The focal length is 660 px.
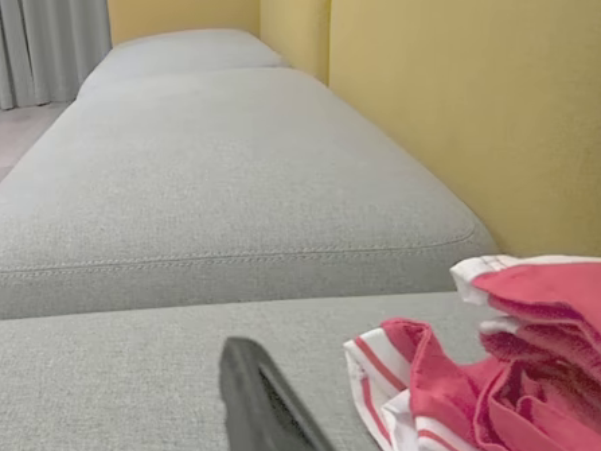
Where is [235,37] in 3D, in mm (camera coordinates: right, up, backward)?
(-221, 630, -2361)

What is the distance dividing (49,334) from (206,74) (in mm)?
1160

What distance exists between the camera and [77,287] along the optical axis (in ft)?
1.936

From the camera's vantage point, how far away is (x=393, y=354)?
0.985 ft

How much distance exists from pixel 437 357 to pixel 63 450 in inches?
6.20

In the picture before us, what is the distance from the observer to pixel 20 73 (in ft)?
11.412

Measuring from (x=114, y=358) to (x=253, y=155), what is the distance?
48.5 centimetres

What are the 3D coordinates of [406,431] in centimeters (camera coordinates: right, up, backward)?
(4.1, -8.1, -27.8)

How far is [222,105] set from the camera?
1.111 metres

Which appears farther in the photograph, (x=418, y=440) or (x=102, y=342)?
(x=102, y=342)

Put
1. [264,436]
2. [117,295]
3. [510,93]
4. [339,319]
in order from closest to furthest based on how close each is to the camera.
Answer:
[264,436]
[339,319]
[117,295]
[510,93]

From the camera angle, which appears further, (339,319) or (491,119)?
(491,119)

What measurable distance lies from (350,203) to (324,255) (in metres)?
0.080

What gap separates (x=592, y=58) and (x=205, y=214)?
12.78 inches

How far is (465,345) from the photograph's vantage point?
0.387m

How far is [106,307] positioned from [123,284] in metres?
0.026

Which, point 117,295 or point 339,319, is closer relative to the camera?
point 339,319

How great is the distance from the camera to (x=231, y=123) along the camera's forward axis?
0.984 metres

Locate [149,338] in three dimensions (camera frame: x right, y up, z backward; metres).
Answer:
(-0.084, -0.065, -0.378)

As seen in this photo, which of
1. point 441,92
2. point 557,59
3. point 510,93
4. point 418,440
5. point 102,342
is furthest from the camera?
point 441,92

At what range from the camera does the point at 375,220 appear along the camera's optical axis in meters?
0.667

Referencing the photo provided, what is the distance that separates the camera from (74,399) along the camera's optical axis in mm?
304

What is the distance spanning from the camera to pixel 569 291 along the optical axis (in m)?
0.259
